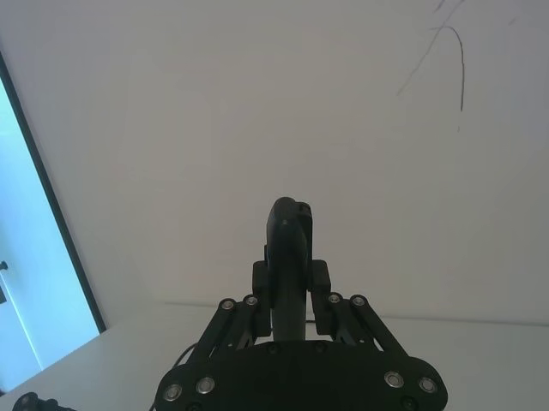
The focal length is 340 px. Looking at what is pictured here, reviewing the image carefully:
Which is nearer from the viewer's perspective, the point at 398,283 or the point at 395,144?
the point at 395,144

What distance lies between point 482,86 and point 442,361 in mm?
371

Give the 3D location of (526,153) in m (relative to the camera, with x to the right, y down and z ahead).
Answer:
(0.319, -0.066, 0.426)

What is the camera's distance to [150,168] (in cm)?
72.2

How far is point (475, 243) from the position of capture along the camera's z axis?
0.492 meters

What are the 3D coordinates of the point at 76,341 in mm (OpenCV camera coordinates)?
(-746, 509, 1249)

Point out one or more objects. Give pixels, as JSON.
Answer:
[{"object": "bright window strip", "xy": [34, 258]}]

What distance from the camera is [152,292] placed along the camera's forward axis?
884 millimetres

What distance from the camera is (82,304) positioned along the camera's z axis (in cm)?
112.5

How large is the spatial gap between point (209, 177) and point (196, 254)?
0.643ft

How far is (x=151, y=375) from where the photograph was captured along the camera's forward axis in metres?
0.582

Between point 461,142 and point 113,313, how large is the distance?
1027 millimetres

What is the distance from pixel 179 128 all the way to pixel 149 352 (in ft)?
1.440

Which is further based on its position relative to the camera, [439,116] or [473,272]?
[473,272]

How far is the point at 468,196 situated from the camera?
1.549 ft

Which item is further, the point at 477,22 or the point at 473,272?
the point at 473,272

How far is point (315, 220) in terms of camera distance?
0.587m

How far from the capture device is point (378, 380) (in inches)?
3.91
